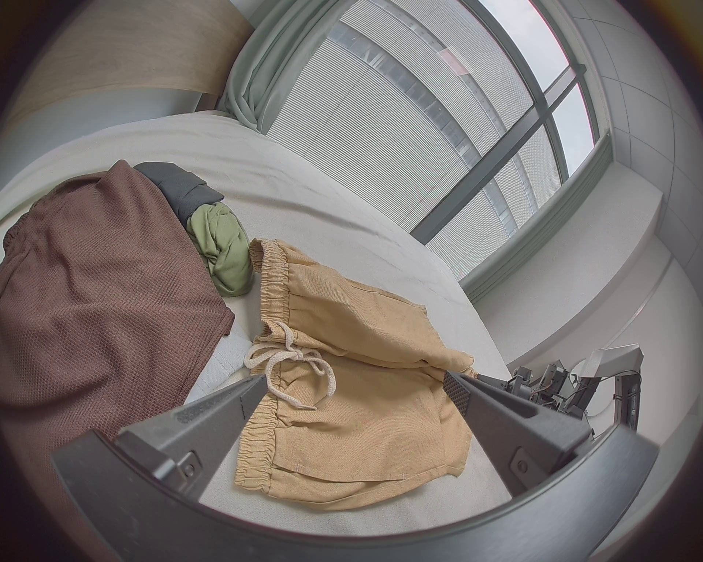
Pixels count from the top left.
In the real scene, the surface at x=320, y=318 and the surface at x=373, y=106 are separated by 123cm, point to point.
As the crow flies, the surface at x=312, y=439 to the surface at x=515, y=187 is 198cm.
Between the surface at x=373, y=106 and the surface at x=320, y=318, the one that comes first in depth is the surface at x=320, y=318.
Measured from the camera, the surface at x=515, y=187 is 117cm away.
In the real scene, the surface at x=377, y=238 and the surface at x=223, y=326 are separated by 62cm, point to point.
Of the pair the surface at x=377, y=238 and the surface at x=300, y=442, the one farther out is the surface at x=377, y=238.
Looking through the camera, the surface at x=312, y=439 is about 15cm away.
